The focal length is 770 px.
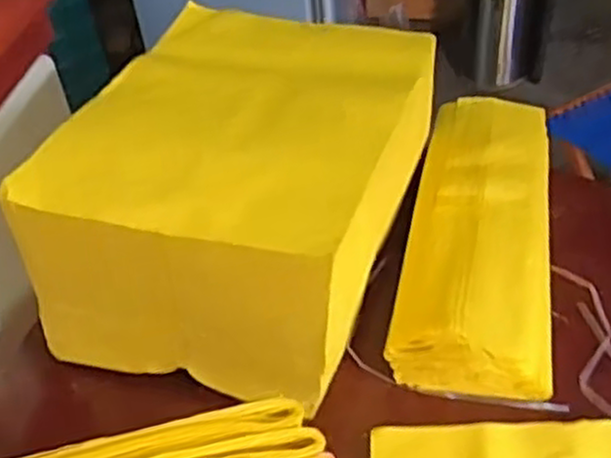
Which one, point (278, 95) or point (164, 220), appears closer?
point (164, 220)

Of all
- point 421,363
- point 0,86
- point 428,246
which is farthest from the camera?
point 0,86

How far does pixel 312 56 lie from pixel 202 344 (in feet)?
0.915

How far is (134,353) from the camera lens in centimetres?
67.4

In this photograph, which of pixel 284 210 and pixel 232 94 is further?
pixel 232 94

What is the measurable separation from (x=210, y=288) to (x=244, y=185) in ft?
0.269

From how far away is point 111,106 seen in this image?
66.9cm

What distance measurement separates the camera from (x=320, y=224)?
0.541m

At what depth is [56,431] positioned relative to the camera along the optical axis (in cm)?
69.6

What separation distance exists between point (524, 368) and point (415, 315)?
9.9 cm

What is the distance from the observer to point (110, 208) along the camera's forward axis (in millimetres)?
577

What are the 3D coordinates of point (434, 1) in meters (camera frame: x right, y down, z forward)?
(0.351, -0.620, 2.099)

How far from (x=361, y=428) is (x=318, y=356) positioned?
0.099 meters

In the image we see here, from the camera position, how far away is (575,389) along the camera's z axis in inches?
25.66

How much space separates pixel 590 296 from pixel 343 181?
314mm

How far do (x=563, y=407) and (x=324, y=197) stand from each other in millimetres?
285

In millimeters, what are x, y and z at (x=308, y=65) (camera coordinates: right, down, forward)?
(3, -146, 693)

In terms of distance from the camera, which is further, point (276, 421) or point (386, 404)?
point (386, 404)

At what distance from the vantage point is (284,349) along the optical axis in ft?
1.967

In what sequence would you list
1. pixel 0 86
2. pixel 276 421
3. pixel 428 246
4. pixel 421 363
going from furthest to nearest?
pixel 0 86 > pixel 428 246 > pixel 421 363 > pixel 276 421

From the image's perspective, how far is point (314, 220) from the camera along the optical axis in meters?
0.544

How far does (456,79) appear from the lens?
6.358 feet

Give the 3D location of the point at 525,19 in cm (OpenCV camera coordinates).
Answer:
(52.8, -50.3, 183.2)
